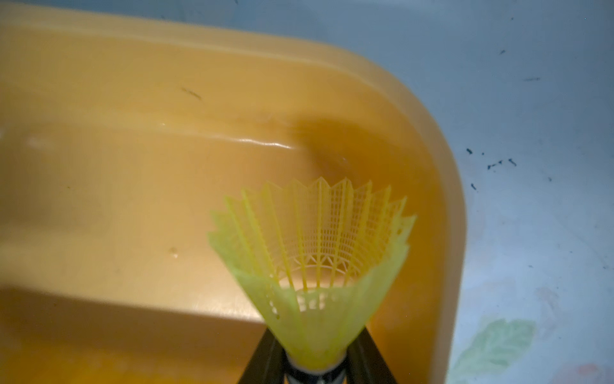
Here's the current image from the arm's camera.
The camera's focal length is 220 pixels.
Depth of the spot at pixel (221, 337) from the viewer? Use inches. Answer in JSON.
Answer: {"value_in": 5.2}
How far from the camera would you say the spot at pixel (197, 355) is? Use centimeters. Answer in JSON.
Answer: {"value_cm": 13.4}
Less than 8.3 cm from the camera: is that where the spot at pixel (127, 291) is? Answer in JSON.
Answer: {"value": false}
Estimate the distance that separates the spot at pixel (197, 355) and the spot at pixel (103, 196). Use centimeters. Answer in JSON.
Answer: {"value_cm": 10.4}
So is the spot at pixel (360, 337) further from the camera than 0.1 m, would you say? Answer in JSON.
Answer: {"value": false}
